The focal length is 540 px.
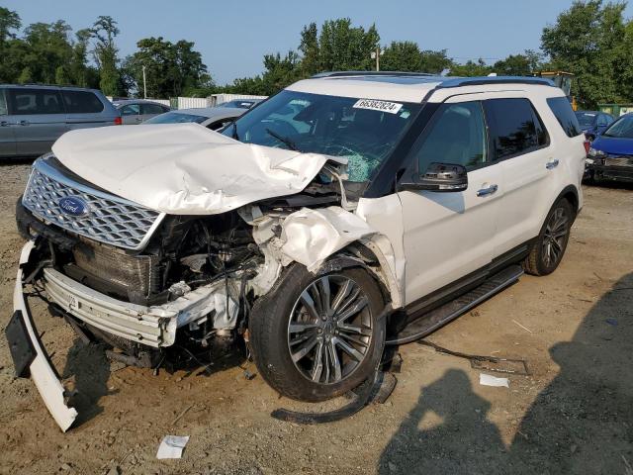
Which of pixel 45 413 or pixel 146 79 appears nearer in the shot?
pixel 45 413

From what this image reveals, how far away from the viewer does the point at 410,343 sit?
4.18 m

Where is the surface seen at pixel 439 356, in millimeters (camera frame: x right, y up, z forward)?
(912, -883, 4016)

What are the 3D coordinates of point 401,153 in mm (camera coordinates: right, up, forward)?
(546, 539, 3498)

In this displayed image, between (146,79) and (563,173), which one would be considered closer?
(563,173)

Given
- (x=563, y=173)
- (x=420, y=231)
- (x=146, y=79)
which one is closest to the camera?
(x=420, y=231)

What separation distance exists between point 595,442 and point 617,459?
154mm

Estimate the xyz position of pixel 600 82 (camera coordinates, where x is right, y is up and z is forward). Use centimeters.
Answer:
(2239, 1219, 4269)

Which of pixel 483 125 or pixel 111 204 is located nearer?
pixel 111 204

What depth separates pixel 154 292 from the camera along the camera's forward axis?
2.86 metres

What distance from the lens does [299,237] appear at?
9.61 feet

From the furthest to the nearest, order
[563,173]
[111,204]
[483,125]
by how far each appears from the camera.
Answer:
1. [563,173]
2. [483,125]
3. [111,204]

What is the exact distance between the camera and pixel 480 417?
3.29 m

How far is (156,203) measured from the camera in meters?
2.72

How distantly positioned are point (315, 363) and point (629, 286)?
4004 millimetres

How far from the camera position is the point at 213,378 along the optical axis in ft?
11.7

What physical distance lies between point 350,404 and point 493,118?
253cm

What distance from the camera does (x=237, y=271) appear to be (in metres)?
3.09

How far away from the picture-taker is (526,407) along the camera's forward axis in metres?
3.41

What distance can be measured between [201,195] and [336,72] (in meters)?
2.58

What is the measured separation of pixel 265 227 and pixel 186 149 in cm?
72

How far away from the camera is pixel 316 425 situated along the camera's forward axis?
123 inches

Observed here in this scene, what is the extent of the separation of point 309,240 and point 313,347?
0.69 meters
